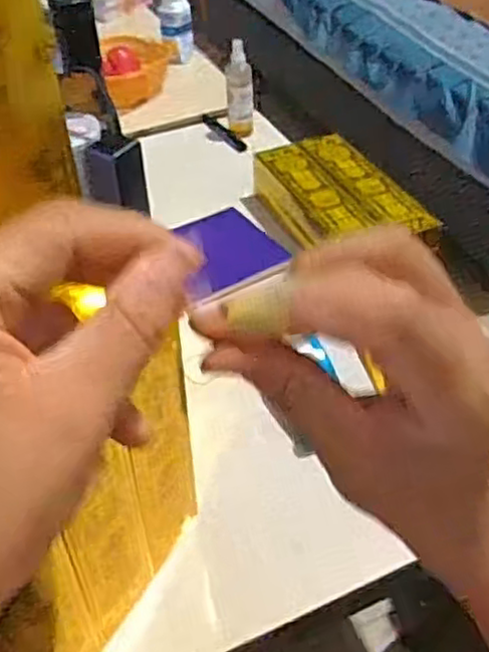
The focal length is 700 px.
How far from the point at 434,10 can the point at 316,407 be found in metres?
1.72

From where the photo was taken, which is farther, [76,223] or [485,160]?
[485,160]

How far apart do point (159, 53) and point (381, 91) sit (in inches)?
25.25

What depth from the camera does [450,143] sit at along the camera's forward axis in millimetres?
1477

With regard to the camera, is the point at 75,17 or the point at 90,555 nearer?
the point at 90,555

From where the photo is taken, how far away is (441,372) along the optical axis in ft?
0.66

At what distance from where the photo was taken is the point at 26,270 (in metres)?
0.19

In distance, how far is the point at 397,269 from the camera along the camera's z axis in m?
0.22

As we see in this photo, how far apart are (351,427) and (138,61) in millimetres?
1182

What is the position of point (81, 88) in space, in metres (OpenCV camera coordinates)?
(-0.212, -0.309, 0.893)

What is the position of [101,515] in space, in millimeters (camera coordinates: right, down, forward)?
(-95, 126, 474)

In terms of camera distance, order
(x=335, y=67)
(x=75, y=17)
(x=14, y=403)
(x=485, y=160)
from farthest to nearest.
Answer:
(x=335, y=67), (x=485, y=160), (x=75, y=17), (x=14, y=403)

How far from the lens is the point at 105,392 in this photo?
19.2 centimetres

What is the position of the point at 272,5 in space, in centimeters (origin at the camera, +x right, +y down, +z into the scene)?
(8.7, -100.5, 214.2)

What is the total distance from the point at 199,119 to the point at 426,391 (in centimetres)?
105.7

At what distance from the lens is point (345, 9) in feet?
5.86

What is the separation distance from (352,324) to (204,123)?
1037mm

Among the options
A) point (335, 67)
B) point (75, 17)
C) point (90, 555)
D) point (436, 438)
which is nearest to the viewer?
point (436, 438)

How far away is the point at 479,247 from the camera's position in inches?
63.47

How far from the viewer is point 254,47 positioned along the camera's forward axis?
239.5cm

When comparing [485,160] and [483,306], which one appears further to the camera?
[483,306]

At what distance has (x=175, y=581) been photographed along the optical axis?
0.60 m

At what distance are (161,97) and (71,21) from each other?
278 millimetres
